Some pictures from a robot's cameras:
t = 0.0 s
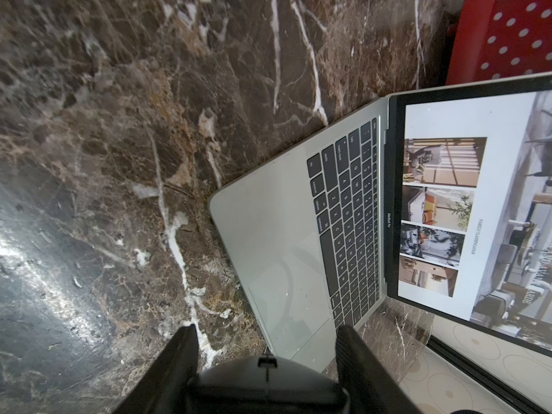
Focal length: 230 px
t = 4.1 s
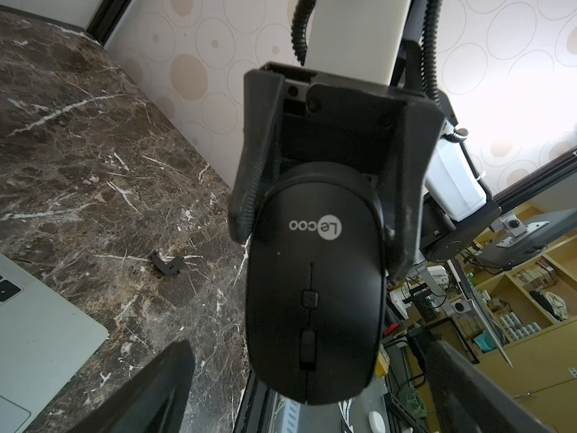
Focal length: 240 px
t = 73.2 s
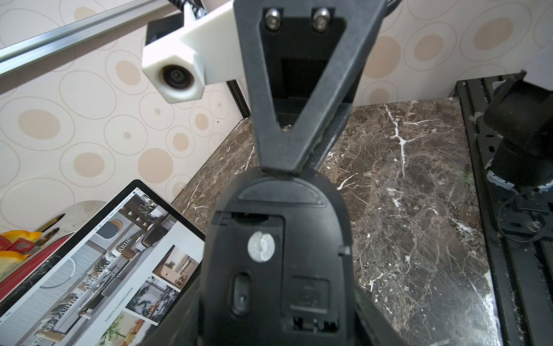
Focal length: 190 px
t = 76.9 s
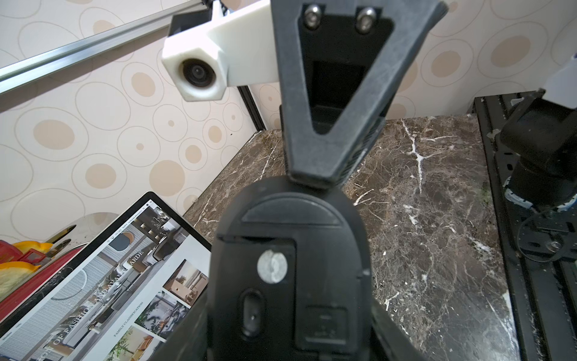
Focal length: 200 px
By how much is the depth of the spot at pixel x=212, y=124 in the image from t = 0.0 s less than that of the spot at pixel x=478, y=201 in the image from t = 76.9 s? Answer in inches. 7.4 inches
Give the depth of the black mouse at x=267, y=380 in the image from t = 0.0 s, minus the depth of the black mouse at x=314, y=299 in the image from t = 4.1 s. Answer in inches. -0.9 inches
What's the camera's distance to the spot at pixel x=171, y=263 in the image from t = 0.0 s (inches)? 6.3 inches
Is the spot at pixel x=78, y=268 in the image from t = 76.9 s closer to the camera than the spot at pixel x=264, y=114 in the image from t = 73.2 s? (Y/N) N
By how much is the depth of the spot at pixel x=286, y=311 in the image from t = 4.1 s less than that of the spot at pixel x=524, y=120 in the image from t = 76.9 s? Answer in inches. 6.3 inches
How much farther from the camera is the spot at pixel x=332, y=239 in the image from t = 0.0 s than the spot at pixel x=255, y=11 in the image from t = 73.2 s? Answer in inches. 6.8 inches
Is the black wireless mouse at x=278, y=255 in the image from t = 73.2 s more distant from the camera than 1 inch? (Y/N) Y
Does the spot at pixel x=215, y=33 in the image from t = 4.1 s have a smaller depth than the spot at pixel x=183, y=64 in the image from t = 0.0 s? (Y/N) N
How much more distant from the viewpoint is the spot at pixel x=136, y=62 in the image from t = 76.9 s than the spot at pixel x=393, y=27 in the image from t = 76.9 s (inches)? 18.1 inches
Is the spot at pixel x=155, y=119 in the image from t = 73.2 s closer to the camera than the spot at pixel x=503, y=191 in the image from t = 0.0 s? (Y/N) N
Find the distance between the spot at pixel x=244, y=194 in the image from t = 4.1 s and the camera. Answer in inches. 3.7 inches
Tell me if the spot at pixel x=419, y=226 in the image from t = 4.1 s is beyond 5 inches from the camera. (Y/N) N
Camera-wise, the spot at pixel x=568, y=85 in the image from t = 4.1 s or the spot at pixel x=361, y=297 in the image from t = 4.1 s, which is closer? The spot at pixel x=361, y=297 in the image from t = 4.1 s
